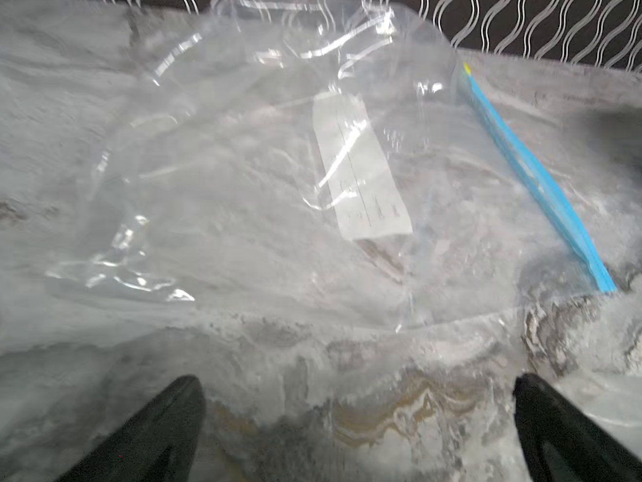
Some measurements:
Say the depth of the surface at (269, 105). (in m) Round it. 0.27m
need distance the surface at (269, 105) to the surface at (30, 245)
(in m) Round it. 0.17m
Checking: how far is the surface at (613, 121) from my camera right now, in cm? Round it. 36cm
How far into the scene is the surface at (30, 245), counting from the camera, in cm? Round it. 18cm
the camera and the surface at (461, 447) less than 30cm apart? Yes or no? yes
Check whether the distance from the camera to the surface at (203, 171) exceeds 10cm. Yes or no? yes
